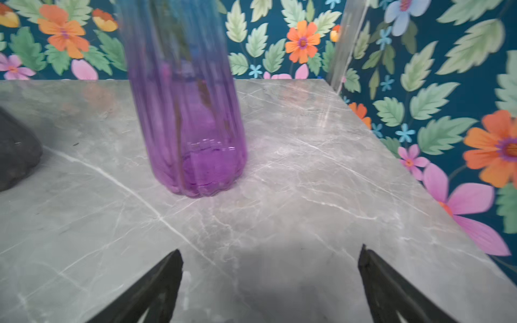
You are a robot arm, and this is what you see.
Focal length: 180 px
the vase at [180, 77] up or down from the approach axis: up
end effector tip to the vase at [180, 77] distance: 134 millimeters
